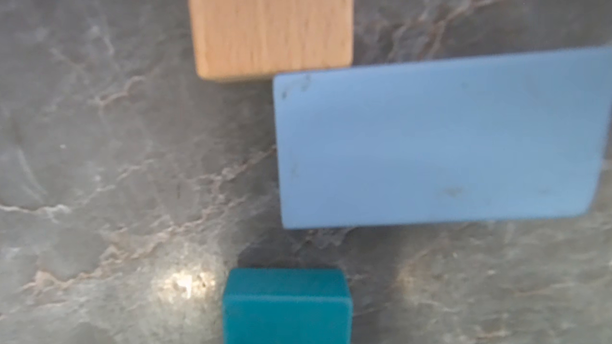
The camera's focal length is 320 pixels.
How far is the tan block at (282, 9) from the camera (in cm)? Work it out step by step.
True size ≈ 2.9 cm
Edges: (189, 9), (353, 9)
Apparent size = 353 − 189 = 164 px
Distance from the camera = focal length × true size / apparent size = 320 × 2.9 / 164 = 5.7 cm
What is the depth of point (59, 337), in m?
0.099
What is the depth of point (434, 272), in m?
0.085
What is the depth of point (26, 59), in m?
0.077
